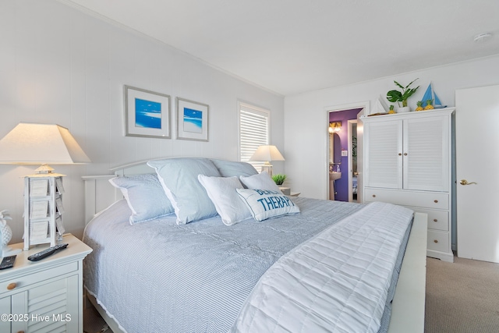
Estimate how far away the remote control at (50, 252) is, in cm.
125.9
